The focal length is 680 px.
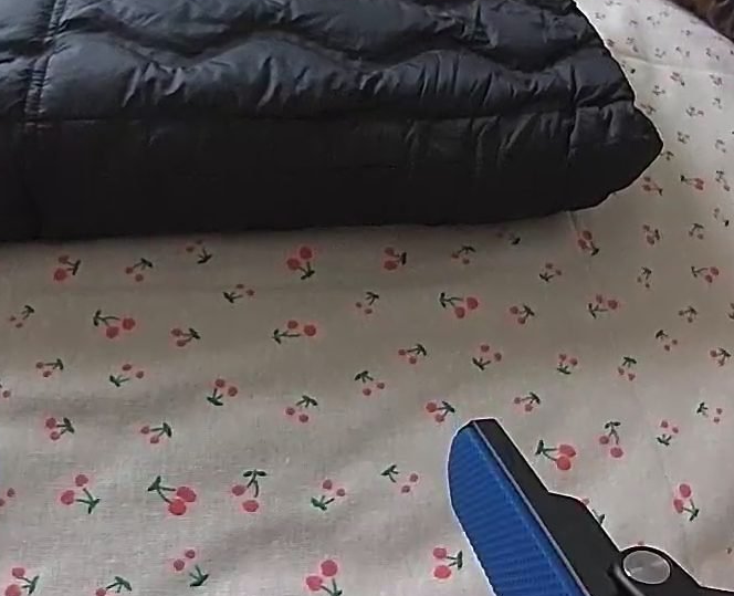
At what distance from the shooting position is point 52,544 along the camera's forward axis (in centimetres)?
22.8

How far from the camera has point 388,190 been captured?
31.6 centimetres

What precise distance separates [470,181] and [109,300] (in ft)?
0.582

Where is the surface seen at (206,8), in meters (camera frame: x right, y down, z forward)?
(-0.078, -0.148, 0.319)

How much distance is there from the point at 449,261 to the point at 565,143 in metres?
0.083

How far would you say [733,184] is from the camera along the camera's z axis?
42.1cm

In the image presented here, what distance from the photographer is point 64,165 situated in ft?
0.915

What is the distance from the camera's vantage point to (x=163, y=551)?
235mm

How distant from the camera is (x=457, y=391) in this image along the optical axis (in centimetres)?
29.8

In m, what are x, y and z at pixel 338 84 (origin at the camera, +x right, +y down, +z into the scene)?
(-0.011, -0.096, 0.301)

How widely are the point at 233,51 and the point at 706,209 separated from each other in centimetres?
30.5

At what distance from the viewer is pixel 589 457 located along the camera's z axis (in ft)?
0.945

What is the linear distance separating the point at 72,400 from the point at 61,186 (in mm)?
98

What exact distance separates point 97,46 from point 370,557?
10.38 inches

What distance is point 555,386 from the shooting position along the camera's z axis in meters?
0.307

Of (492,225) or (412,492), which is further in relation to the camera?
(492,225)

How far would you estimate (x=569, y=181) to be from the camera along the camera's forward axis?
0.329 metres

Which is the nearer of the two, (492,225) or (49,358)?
(49,358)

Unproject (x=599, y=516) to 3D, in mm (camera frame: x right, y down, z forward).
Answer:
(103, 93, 272)

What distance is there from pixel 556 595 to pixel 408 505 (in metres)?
0.175

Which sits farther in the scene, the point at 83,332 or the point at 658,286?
the point at 658,286
